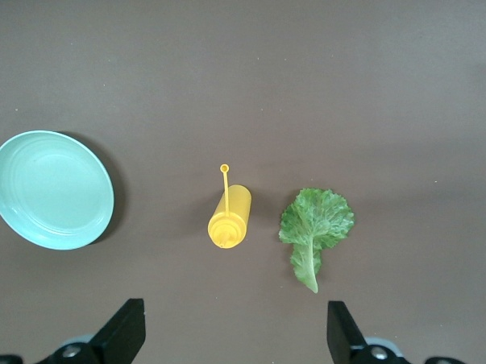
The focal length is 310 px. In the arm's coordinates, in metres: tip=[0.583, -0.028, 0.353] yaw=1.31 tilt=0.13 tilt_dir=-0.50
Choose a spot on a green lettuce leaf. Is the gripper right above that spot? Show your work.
Green lettuce leaf: pixel (317, 221)
Going straight down, the gripper lands at: (257, 179)
Gap right in the picture: about 0.098 m
Gap up in the picture: about -0.067 m
Picture right, in the arm's axes = (cos(yaw), sin(yaw)) = (cos(1.31), sin(1.31)) = (0.258, 0.966)
Picture up, in the arm's axes = (-sin(yaw), cos(yaw)) = (-0.966, 0.258)
Move = gap right * picture right + gap up * picture up = 0.098 * (0.258, 0.966) + (-0.067) * (-0.966, 0.258) = (0.090, 0.077) m
Goal = tip + move = (0.583, -0.028) + (0.090, 0.077) = (0.673, 0.049) m
Length of the move = sqrt(0.090^2 + 0.077^2) = 0.118 m
Lined up (within 0.02 m)? 0.118 >= 0.02, so no
